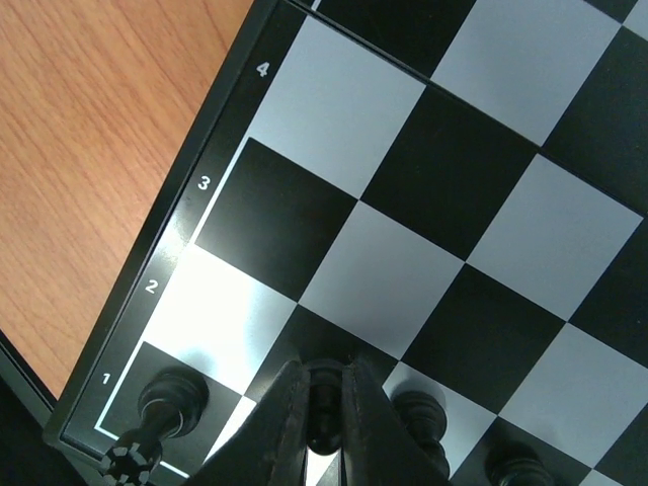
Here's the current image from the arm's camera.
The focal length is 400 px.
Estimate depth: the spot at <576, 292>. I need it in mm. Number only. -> 101
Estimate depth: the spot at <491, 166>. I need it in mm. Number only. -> 97
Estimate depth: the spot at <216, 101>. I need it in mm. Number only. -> 98
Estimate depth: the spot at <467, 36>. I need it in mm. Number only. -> 92
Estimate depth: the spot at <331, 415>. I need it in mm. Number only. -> 85
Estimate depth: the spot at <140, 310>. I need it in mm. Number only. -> 108
